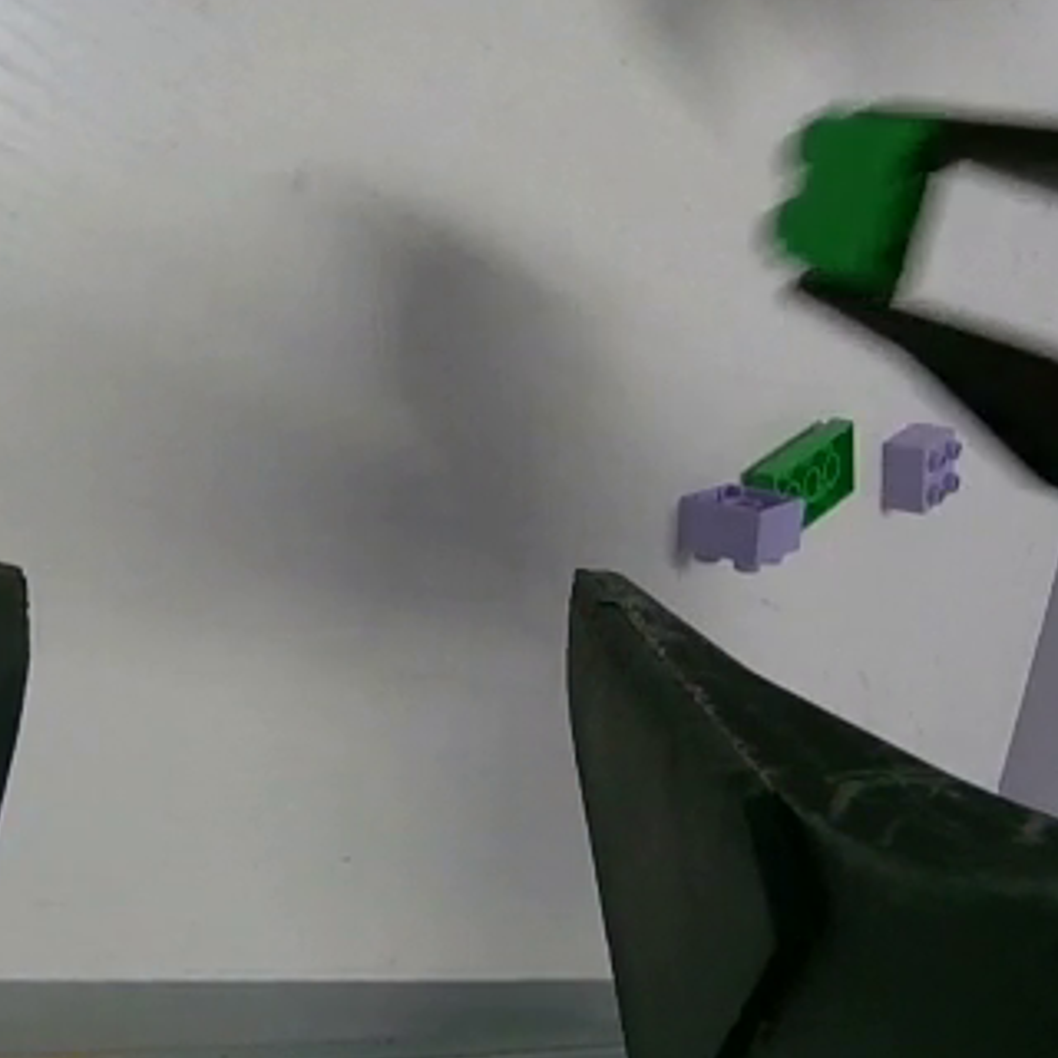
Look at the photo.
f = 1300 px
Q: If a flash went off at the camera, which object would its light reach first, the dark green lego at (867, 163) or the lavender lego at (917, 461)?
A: The dark green lego.
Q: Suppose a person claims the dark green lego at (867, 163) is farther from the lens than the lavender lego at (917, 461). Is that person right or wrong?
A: Wrong.
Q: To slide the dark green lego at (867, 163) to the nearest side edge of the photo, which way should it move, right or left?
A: Right.
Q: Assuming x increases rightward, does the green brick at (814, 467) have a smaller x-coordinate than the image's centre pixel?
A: No.
